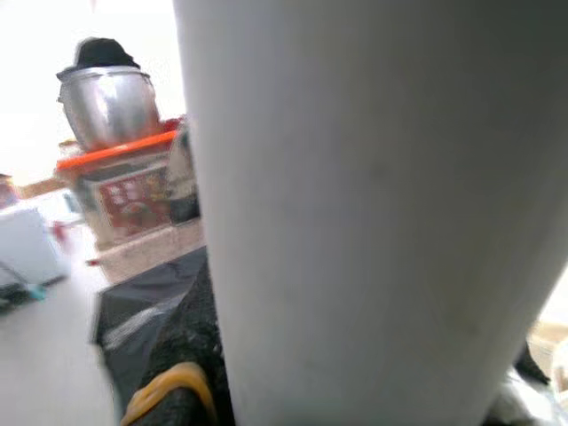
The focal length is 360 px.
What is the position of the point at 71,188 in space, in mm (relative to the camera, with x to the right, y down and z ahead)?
(-601, -56, 1016)

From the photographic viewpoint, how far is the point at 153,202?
1080 mm

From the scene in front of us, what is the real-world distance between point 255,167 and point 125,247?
3.563 feet

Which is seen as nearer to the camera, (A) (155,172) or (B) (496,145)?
(B) (496,145)

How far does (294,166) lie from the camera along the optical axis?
0.166ft

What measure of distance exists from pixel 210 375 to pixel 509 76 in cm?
6.6

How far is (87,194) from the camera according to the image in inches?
40.10

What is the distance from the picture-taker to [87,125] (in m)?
1.039

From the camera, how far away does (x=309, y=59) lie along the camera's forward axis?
0.048m

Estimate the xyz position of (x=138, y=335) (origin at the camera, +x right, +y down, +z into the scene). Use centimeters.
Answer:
(-21.1, 18.3, 52.2)

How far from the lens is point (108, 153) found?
1.023 m

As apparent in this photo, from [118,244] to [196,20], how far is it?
1.111 meters

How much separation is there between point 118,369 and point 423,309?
502mm

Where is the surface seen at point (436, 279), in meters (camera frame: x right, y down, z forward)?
(0.021, 0.010, 0.051)

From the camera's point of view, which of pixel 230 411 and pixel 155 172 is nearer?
pixel 230 411

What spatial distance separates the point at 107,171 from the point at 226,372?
1087 mm

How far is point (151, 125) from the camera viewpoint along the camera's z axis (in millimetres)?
1124

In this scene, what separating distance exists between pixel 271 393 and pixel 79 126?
3.867 feet

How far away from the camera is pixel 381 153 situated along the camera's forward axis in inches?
1.90

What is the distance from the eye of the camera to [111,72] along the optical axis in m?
1.040

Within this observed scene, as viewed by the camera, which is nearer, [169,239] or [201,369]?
[201,369]
